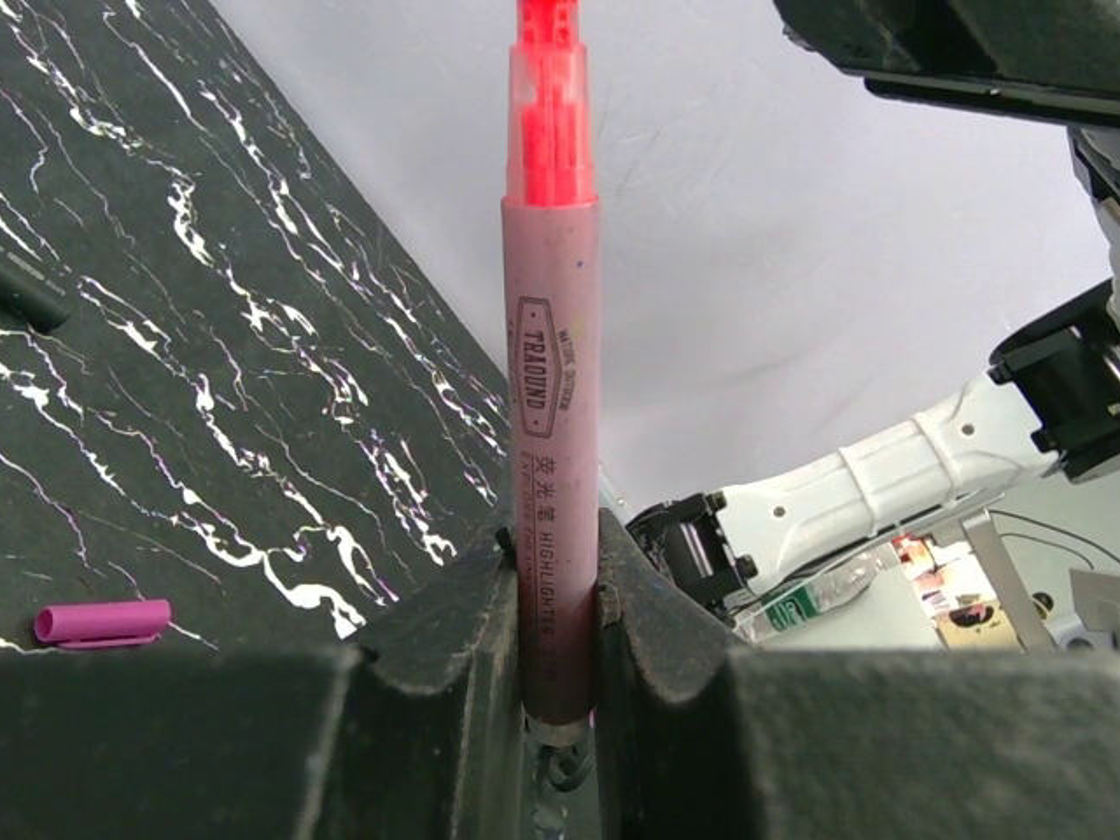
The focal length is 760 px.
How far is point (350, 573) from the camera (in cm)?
38.6
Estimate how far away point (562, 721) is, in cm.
11.0
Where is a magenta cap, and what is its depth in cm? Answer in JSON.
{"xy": [128, 622], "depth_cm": 25.6}
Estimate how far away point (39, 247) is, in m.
0.315
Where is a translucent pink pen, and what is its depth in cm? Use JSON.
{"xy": [550, 205], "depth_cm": 8.1}
